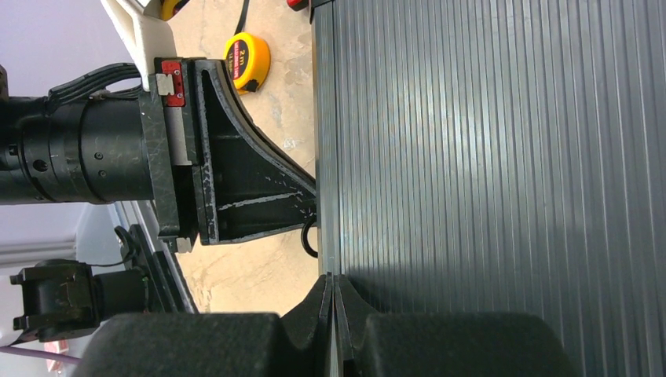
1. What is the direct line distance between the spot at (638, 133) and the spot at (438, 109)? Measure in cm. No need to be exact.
approximately 6 cm
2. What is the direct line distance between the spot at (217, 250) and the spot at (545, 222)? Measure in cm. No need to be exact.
approximately 36 cm
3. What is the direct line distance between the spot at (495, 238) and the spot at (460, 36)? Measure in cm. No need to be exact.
approximately 8 cm
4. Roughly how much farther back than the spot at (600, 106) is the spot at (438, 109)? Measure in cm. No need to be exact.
approximately 3 cm
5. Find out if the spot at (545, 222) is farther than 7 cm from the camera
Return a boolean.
true
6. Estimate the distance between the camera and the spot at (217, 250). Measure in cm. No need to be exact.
approximately 39 cm
